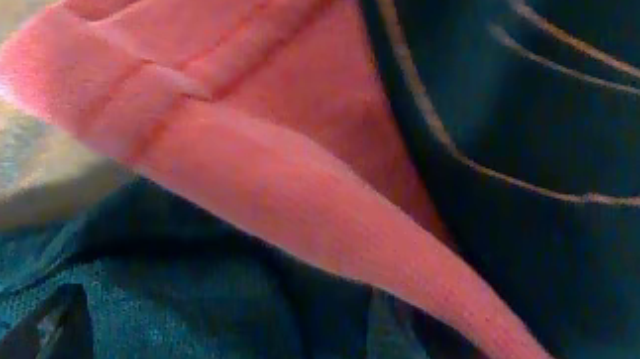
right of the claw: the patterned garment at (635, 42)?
Yep
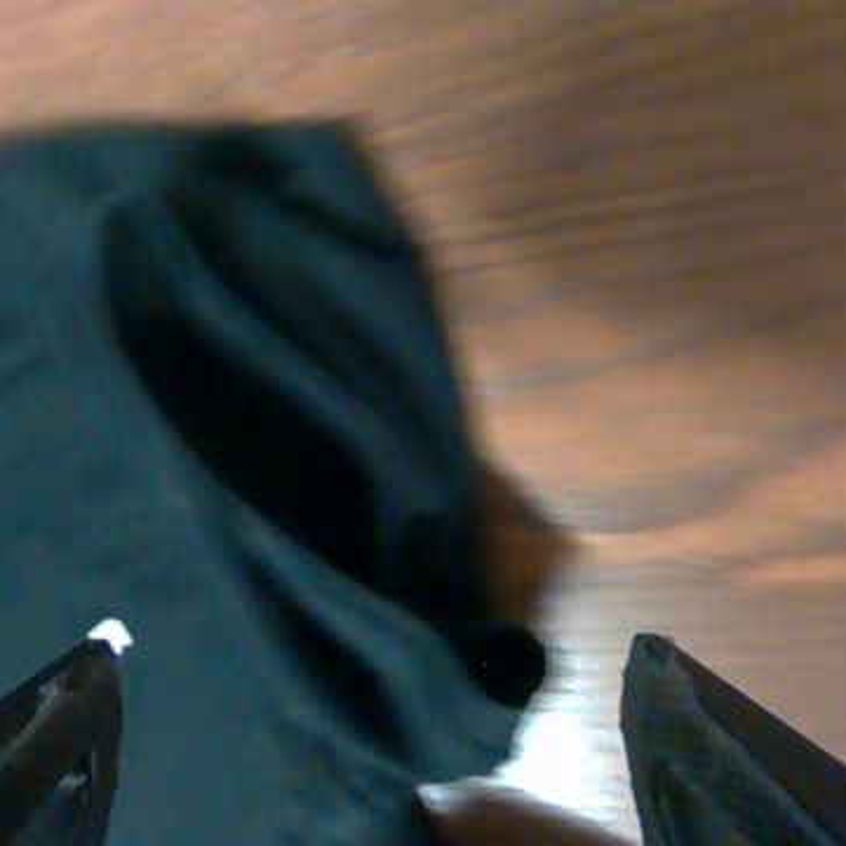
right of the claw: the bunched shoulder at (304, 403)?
Nope
